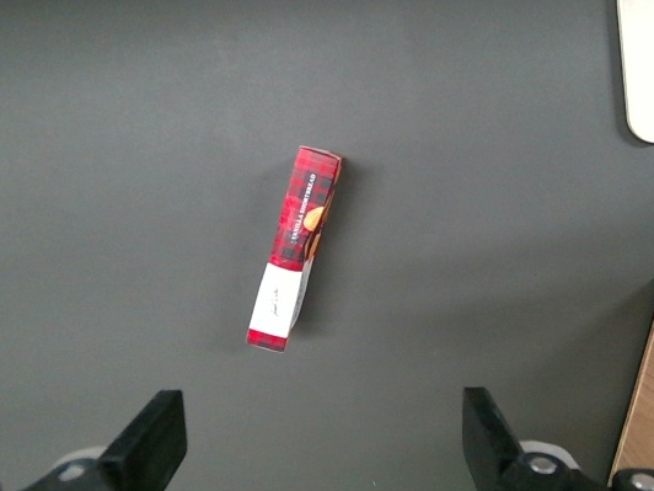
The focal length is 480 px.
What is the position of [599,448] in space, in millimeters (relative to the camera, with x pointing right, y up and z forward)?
(347, -258, 587)

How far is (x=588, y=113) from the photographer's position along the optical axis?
509 mm

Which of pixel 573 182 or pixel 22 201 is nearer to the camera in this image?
pixel 573 182

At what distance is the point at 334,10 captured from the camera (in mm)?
508

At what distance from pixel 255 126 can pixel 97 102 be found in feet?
0.587

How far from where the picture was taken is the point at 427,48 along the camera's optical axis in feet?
1.671

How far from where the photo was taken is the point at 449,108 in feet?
1.703

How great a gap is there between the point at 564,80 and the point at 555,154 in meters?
0.080

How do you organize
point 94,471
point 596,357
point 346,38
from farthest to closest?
point 596,357 → point 346,38 → point 94,471

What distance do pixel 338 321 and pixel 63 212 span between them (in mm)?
347

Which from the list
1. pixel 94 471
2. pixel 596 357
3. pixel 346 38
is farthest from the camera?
pixel 596 357

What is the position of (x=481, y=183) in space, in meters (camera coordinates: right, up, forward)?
(0.176, 0.070, 0.532)

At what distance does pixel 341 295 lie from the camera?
0.569m

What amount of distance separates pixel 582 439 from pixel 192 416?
0.510 meters

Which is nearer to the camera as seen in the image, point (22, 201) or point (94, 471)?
point (94, 471)

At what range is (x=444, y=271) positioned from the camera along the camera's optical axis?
1.819ft

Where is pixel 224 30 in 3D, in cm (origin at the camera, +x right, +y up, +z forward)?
(-11.1, 23.4, 52.1)

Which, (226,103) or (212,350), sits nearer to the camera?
(226,103)

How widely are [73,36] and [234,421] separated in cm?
48.4

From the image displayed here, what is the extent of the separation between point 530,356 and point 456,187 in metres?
0.227

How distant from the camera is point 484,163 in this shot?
527 mm

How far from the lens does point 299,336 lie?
602 millimetres

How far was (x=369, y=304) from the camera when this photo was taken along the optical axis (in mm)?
568
